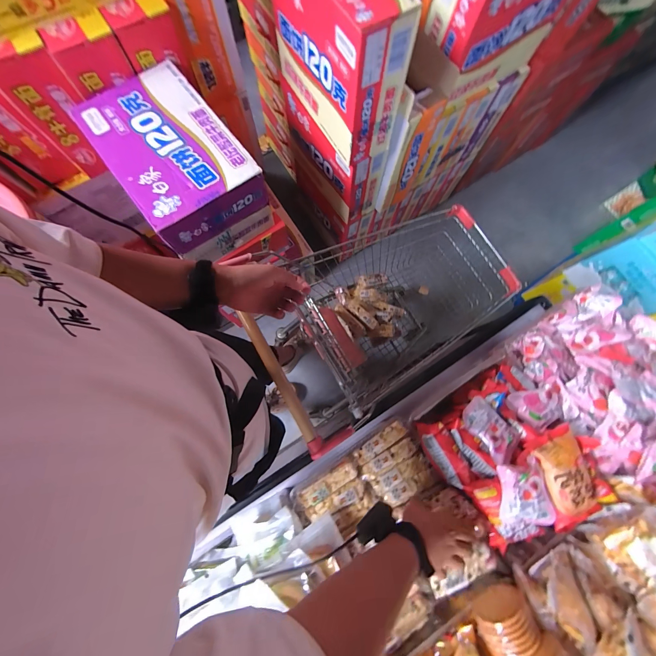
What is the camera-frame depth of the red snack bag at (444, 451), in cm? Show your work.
Edges: (423, 422), (463, 489)
Actual size across the line of sight ≈ 15.7 cm
Size in pixels = √((463 - 423)² + (489 - 422)²) = 78 px
Focal length ≈ 290 px
Distance from the camera = focal length · actual size / size in pixels = 290 · 15.7 / 78 = 58.4 cm
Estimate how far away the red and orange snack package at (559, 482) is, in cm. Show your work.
Edges: (523, 424), (568, 528)
Actual size across the line of sight ≈ 20.6 cm
Size in pixels = √((568 - 523)² + (528 - 424)²) = 113 px
Distance from the camera = focal length · actual size / size in pixels = 290 · 20.6 / 113 = 52.9 cm
